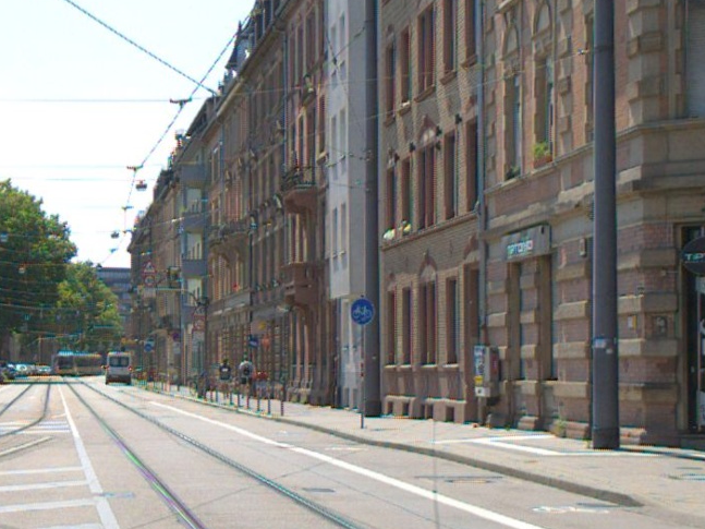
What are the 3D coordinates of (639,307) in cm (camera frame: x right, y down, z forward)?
(453, 66, 2894)

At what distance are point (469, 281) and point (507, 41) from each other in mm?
6034

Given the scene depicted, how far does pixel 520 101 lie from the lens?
120 feet

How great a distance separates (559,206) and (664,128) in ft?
14.0

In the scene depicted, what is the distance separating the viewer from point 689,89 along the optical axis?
2877 cm

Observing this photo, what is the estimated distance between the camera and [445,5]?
43.5 metres

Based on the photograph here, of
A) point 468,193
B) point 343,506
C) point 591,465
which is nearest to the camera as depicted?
point 343,506

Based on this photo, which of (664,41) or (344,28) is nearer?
(664,41)

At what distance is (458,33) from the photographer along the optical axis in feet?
137

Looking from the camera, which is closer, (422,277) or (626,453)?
(626,453)

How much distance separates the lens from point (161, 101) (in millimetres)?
27612

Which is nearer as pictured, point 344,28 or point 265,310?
point 344,28

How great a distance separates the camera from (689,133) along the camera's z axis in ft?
93.5

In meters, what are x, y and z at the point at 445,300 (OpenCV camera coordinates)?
(2.21, 0.83, 43.18)

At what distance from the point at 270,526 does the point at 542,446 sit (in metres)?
13.0

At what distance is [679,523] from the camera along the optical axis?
17.7 metres

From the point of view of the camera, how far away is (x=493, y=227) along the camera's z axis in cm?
3815

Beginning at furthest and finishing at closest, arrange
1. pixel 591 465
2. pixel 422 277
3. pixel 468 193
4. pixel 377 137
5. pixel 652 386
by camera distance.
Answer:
pixel 377 137
pixel 422 277
pixel 468 193
pixel 652 386
pixel 591 465

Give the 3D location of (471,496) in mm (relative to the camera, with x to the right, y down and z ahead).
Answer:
(1391, 2616, 21086)

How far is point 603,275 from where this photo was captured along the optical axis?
28.3 meters

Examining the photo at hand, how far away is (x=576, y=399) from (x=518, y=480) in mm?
8142

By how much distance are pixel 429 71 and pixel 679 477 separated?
77.0 feet

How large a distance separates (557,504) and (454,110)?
23.1 meters
